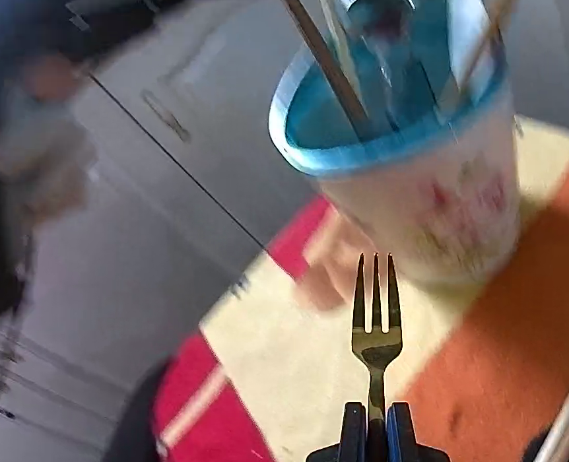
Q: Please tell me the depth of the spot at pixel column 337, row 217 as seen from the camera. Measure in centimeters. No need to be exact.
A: Looks like 33 centimeters.
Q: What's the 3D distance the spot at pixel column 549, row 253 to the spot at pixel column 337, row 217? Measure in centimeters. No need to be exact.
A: ~17 centimeters
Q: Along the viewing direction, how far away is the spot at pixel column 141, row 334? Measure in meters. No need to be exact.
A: Looks like 0.69 meters.
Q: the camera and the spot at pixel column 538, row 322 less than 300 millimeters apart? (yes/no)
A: Yes.
